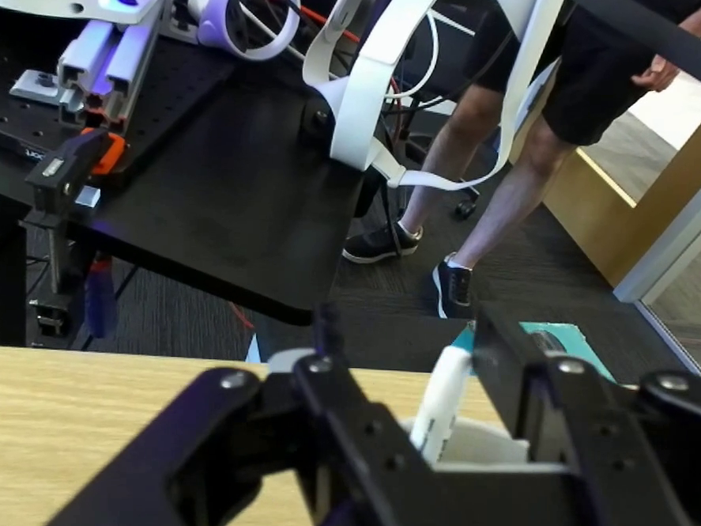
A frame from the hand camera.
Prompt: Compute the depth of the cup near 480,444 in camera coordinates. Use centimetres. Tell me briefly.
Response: 19.6 centimetres or so.

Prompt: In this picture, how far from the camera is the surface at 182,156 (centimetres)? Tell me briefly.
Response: Roughly 43.5 centimetres.

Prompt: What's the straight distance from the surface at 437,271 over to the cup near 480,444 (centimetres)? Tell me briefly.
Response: Roughly 157.0 centimetres in a straight line.

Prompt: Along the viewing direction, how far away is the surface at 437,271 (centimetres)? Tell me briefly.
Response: 175.2 centimetres from the camera.

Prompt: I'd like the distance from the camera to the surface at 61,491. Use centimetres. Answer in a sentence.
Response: Its depth is about 22.7 centimetres.

